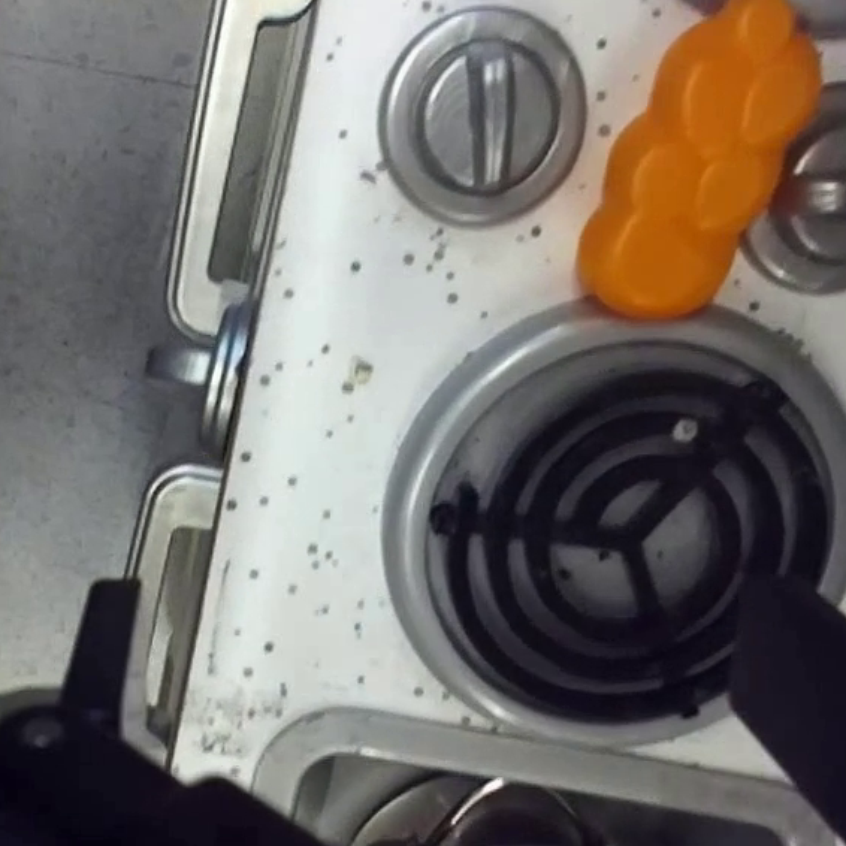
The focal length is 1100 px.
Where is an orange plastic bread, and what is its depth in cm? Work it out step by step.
Position in the image: (698, 151)
Endpoints: (639, 118), (772, 195)
Size in the image = √((772 - 639)² + (195 - 118)²) = 154 px
True size ≈ 4.0 cm
Depth = focal length · true size / size in the image = 1100 · 4.0 / 154 = 28.6 cm
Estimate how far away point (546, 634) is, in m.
0.328
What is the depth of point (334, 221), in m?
0.299
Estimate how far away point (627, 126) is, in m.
0.291
